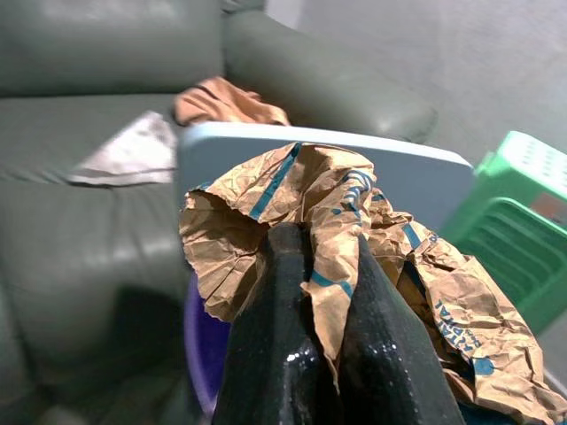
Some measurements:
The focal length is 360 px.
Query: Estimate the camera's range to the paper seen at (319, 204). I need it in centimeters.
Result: 9.4 centimeters
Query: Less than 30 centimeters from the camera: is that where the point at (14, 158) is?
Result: no
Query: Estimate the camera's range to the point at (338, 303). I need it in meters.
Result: 0.061 meters
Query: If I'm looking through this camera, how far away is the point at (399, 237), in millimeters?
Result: 106 millimeters
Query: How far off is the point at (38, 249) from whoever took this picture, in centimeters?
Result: 40.5 centimeters
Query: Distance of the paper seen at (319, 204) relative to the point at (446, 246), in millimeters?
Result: 44 millimeters
